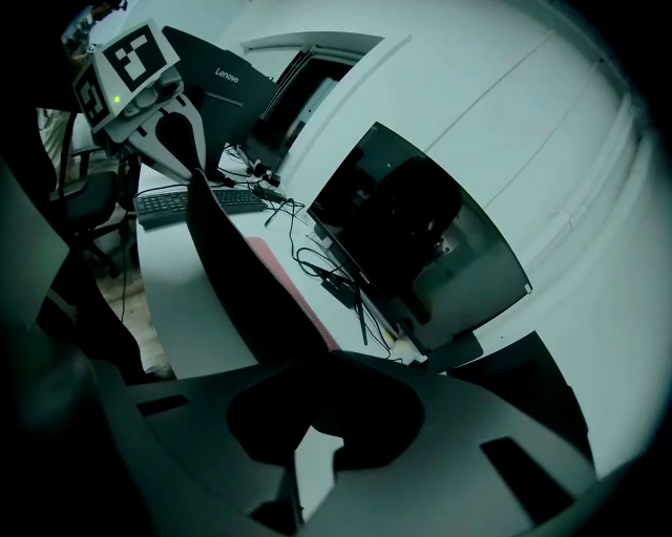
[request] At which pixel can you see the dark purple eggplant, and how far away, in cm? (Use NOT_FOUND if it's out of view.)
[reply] NOT_FOUND
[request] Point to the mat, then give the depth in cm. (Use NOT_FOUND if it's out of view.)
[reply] <279, 269>, 43.0cm
